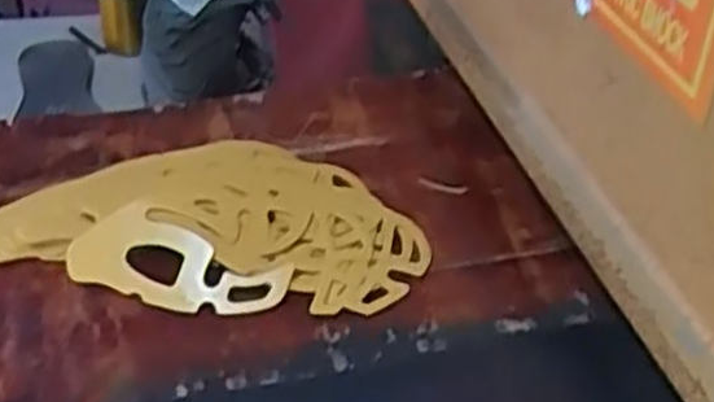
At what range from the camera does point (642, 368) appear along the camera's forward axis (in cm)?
63.1

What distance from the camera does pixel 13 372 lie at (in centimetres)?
66.6

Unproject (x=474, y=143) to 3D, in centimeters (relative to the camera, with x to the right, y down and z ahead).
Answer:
(10.2, -5.0, 85.2)

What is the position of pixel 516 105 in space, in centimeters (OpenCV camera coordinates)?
(12.5, -7.5, 76.8)

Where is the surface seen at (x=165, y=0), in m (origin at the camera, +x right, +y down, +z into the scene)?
(-0.206, -0.215, 1.033)

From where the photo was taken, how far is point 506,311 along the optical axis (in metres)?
0.710

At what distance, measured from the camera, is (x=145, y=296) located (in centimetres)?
71.7

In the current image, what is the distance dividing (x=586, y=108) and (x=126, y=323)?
1.194 ft

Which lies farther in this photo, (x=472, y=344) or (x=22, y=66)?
(x=22, y=66)

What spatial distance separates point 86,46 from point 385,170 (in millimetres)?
629

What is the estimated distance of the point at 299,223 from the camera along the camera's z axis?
2.492ft

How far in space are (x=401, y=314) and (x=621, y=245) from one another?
0.538ft

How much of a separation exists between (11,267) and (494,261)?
0.370 metres

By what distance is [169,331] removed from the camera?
2.286 ft

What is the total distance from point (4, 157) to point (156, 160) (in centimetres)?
15.5

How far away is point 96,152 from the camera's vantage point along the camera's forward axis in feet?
2.836

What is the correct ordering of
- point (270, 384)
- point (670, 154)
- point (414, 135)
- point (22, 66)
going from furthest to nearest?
point (22, 66), point (414, 135), point (270, 384), point (670, 154)

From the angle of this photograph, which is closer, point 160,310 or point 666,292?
point 666,292

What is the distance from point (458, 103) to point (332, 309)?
0.301 m

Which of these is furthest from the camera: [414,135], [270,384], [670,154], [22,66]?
[22,66]

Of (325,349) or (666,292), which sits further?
(325,349)

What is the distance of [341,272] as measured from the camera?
72.9 cm

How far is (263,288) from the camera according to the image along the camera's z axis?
0.713 m
